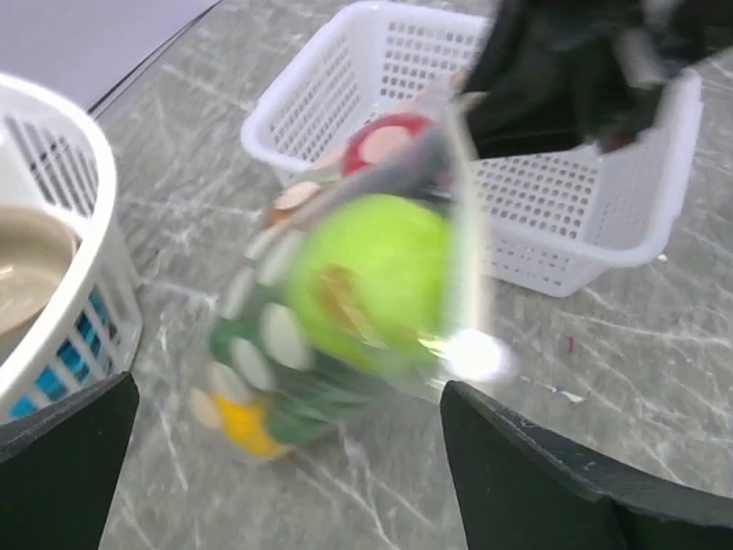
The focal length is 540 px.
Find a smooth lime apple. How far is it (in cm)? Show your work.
Position in the image: (384, 242)
Edges: (346, 361), (400, 198)
Span in pixels = √((400 − 346)² + (361 − 198)²) = 172 px
Physical span ≈ 6.8 cm
Depth = focal length × physical span / span in pixels = 540 × 6.8 / 172 = 21.3 cm
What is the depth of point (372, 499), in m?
0.399
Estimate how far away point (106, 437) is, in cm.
13.0
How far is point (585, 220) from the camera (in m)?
0.518
